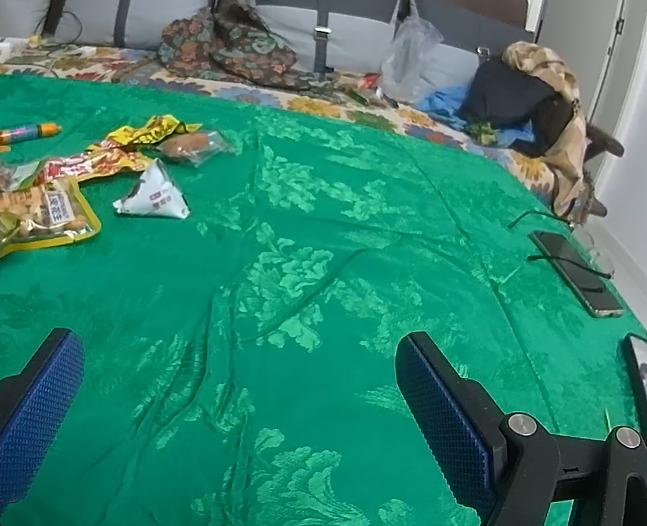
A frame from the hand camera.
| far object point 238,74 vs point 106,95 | point 238,74 |
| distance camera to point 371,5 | 1.281 m |
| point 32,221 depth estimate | 0.255 m |
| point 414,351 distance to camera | 0.107 m |
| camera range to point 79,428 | 0.175 m |
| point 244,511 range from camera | 0.172 m |
